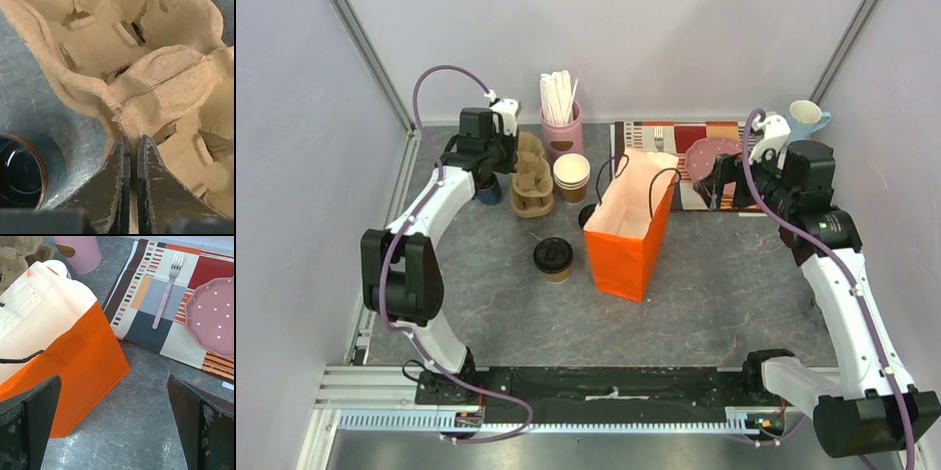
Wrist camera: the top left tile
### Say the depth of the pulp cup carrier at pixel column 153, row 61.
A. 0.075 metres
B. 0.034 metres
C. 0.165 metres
C

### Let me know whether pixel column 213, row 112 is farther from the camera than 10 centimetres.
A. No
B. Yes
B

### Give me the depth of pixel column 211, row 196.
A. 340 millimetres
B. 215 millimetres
B

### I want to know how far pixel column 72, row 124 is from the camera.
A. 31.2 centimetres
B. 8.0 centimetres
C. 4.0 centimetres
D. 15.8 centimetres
A

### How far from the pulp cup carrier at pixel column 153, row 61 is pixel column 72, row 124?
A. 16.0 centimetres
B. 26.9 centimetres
A

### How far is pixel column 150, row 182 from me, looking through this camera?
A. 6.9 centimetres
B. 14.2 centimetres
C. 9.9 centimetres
C

